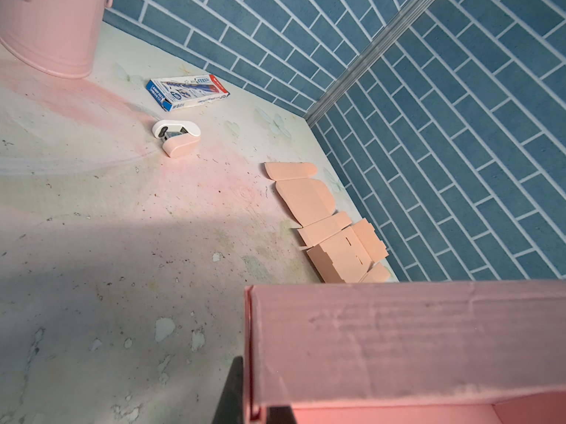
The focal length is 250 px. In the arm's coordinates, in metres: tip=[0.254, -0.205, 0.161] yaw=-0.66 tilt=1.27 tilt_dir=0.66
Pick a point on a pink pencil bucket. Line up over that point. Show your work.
Pink pencil bucket: at (49, 13)
Spot straight below the gripper: (248, 367)
Error right in the picture: about -0.182 m
Error up in the picture: about 0.292 m
Picture right, in the arm's axes = (cos(yaw), sin(yaw)) = (cos(-0.66), sin(-0.66)) = (0.790, -0.613)
Picture up, in the arm's axes = (-sin(yaw), cos(yaw)) = (0.613, 0.790)
Move = error right * picture right + error up * picture up = -0.182 * (0.790, -0.613) + 0.292 * (0.613, 0.790) = (0.035, 0.342) m
Target = tip + move = (0.254, -0.205) + (0.035, 0.342) = (0.289, 0.137) m
Length of the move = sqrt(0.035^2 + 0.342^2) = 0.344 m
Already lined up (within 0.02 m)? 0.344 >= 0.02, so no
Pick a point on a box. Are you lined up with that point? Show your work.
Box: at (177, 92)
Spot straight below the gripper: (248, 367)
Error right in the picture: about -0.045 m
Error up in the picture: about 0.398 m
Picture right, in the arm's axes = (cos(yaw), sin(yaw)) = (cos(-0.66), sin(-0.66)) = (0.790, -0.613)
Picture up, in the arm's axes = (-sin(yaw), cos(yaw)) = (0.613, 0.790)
Move = error right * picture right + error up * picture up = -0.045 * (0.790, -0.613) + 0.398 * (0.613, 0.790) = (0.208, 0.342) m
Target = tip + move = (0.254, -0.205) + (0.208, 0.342) = (0.462, 0.137) m
Length of the move = sqrt(0.208^2 + 0.342^2) = 0.400 m
Lined up (within 0.02 m)? 0.400 >= 0.02, so no
